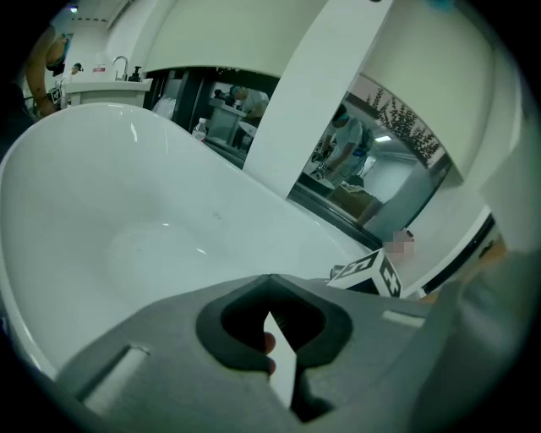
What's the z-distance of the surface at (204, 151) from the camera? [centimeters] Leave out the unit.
44
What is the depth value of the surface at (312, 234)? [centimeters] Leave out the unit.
44
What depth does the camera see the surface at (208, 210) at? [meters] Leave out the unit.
0.52
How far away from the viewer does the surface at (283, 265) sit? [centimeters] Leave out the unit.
52
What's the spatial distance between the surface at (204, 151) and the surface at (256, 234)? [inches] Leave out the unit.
15
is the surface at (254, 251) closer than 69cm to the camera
yes
